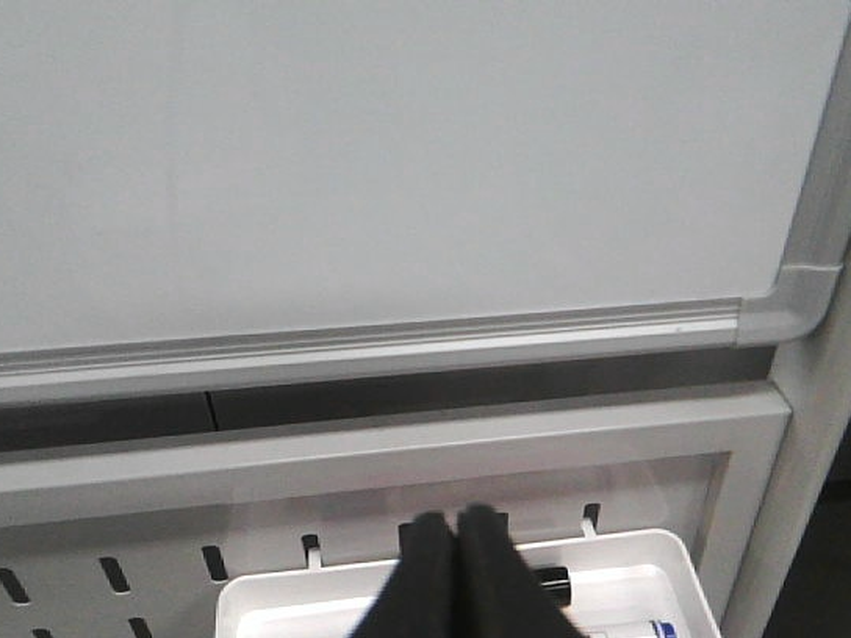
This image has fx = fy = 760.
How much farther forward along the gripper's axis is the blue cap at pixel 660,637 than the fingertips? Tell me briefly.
Close to 15.4 cm.
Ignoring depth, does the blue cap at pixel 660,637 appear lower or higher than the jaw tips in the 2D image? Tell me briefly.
In the 2D image, the blue cap at pixel 660,637 appears lower than the jaw tips.
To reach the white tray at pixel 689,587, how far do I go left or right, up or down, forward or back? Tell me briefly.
It needs 9.9 cm right, 13.3 cm down and 17.1 cm forward.
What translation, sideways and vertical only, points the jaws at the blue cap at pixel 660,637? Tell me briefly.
Move 8.3 cm right and 14.5 cm down.
